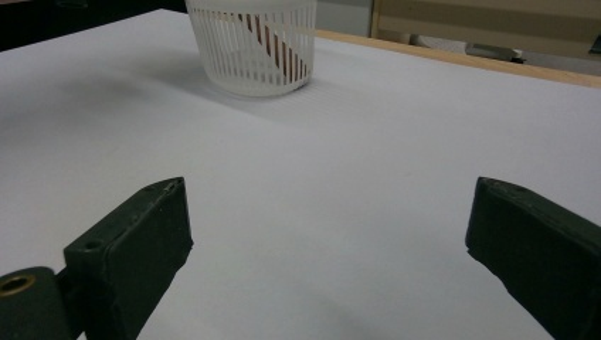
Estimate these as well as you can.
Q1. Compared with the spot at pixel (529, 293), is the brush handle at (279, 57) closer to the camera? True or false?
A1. false

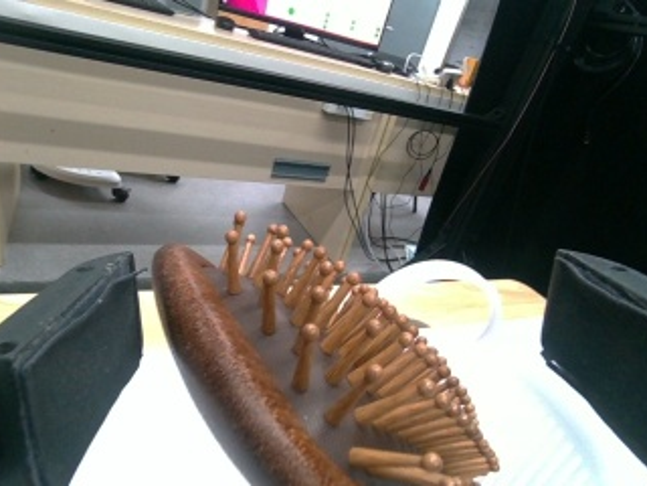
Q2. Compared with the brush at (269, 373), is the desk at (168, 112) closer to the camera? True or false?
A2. false

